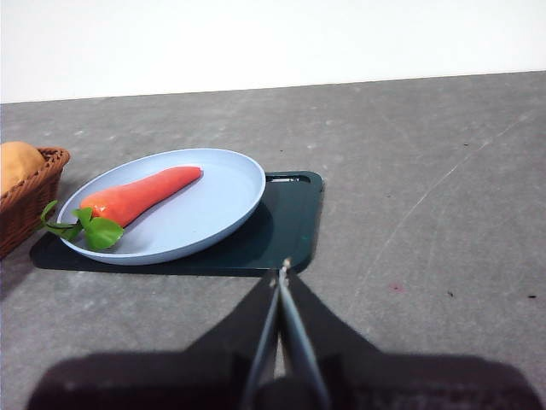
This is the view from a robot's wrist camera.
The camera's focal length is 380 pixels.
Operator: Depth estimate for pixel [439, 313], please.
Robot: I'd estimate 26 cm.
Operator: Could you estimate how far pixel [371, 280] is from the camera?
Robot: The depth is 30 cm.
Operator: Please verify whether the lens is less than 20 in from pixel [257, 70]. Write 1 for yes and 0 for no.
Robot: 0
